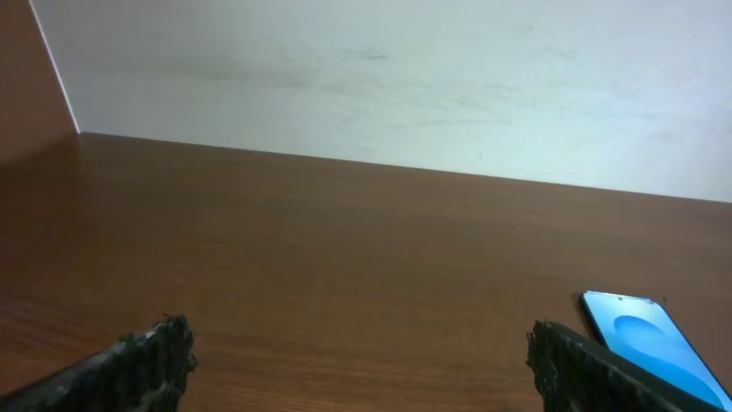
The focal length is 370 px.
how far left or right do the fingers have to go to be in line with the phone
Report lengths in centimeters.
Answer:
24.5 to the right
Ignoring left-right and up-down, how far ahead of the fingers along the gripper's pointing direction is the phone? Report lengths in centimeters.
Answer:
18.8
